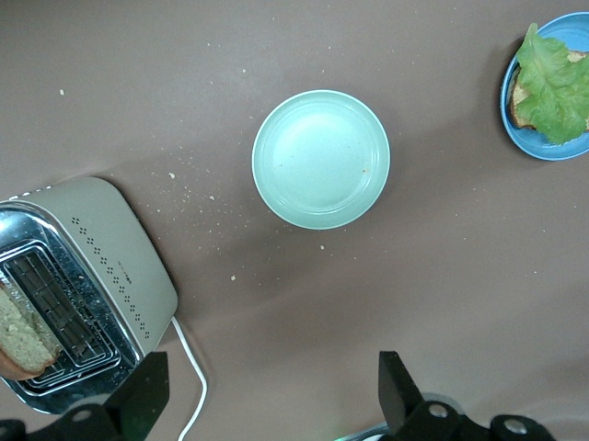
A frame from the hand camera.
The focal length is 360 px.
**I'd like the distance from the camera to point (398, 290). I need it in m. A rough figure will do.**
Approximately 0.60 m.

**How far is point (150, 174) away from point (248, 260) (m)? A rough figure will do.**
Best guess: 0.20 m.

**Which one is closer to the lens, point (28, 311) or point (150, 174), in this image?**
Point (28, 311) is closest.

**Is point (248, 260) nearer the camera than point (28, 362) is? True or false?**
False

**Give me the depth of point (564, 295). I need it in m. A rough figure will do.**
0.62 m, roughly.

